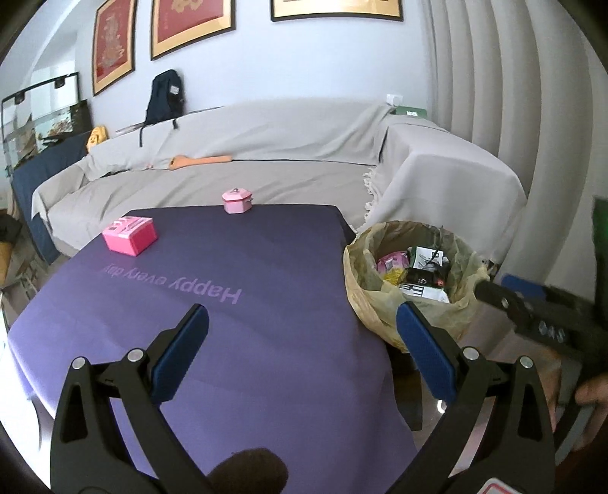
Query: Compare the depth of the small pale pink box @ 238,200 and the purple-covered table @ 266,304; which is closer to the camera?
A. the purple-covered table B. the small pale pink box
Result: A.
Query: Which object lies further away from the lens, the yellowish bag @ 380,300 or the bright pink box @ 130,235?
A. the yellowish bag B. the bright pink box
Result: B.
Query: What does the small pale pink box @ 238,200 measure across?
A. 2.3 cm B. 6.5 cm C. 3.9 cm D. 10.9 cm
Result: B.
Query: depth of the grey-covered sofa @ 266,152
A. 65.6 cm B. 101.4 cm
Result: B.
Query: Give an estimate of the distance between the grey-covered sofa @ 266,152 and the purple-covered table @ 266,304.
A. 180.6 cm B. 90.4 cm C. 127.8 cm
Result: B.
